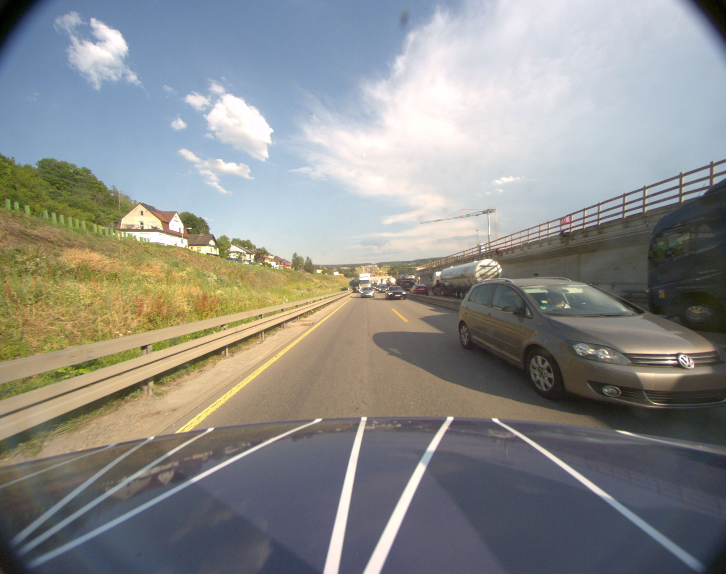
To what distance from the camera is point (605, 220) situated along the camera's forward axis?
53.1ft

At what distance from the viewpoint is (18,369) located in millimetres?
4279

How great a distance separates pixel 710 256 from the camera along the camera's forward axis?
645 centimetres

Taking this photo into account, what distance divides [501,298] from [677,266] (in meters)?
6.43

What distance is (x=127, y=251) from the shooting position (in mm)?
17458

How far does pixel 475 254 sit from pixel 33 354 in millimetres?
38462

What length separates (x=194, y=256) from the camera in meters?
26.2

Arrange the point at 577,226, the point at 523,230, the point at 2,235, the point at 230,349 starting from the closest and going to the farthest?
the point at 230,349 < the point at 2,235 < the point at 577,226 < the point at 523,230

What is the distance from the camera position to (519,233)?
2541 cm

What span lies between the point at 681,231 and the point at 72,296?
52.2 feet

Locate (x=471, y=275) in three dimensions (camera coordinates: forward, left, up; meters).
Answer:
(21.43, -8.97, 1.22)

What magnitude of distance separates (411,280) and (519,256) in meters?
31.6

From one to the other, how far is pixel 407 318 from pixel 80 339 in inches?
420

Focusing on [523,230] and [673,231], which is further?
[523,230]

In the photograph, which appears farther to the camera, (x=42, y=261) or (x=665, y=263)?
(x=42, y=261)

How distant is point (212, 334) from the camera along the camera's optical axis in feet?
16.8

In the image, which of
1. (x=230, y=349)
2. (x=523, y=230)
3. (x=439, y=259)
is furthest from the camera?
(x=439, y=259)

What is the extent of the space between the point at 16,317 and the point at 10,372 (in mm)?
1596

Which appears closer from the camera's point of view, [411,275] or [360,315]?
[360,315]

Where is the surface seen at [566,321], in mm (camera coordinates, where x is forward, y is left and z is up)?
(4070, -3227, -503)

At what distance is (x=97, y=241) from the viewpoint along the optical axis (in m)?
15.5

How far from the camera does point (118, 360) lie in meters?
3.18

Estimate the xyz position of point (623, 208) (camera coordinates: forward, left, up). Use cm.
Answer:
(1494, -1518, 479)
